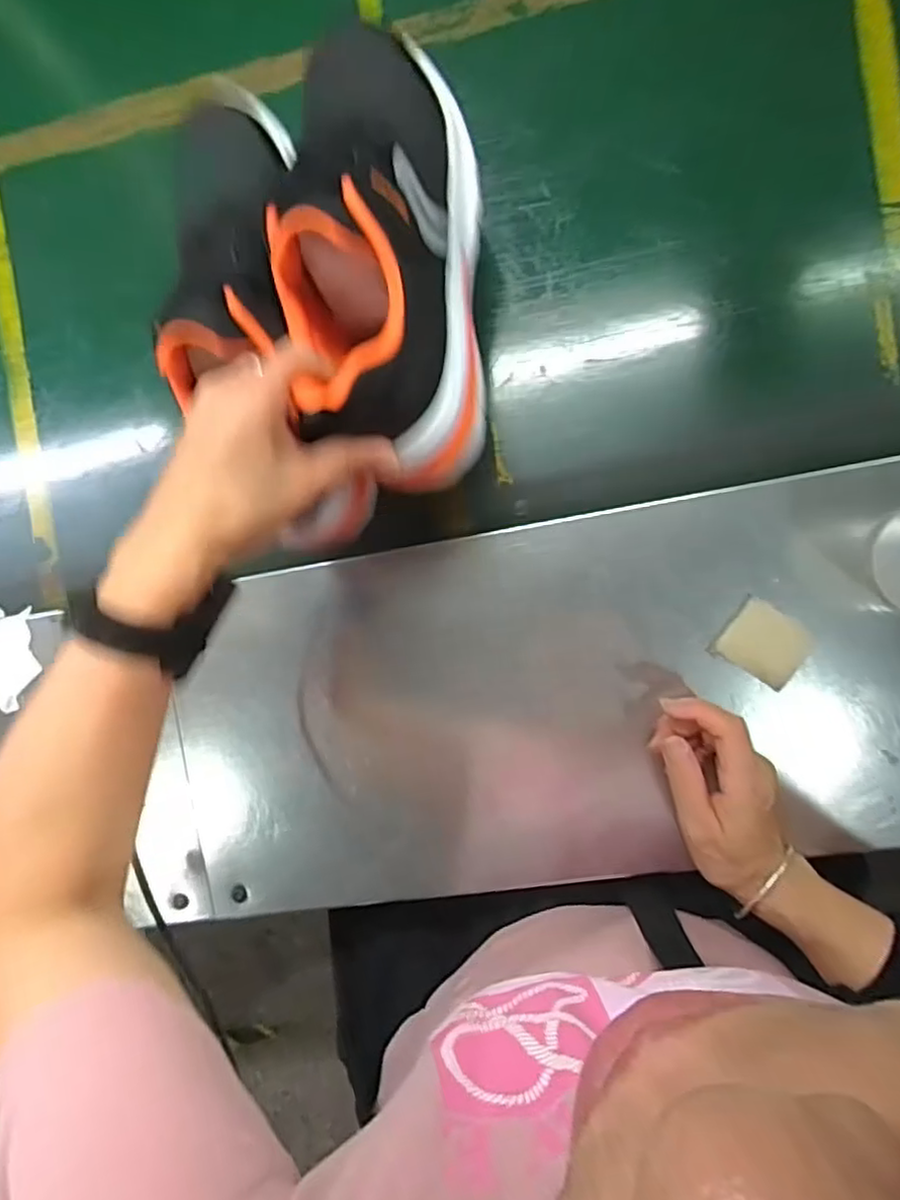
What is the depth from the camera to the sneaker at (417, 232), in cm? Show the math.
Edge pixels: (393, 29), (402, 491)
Actual size across the view ≈ 25.9 cm
Size in the image = √((402 − 393)² + (491 − 29)²) = 462 px
Focal length ≈ 660 px
Distance = focal length × actual size / size in the image = 660 × 25.9 / 462 = 37.0 cm
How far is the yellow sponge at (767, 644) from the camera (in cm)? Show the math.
Edge pixels: (729, 621), (802, 666)
Actual size across the view ≈ 6.1 cm
Size in the image = √((802 − 729)² + (666 − 621)²) = 86 px
Distance = focal length × actual size / size in the image = 660 × 6.1 / 86 = 46.8 cm
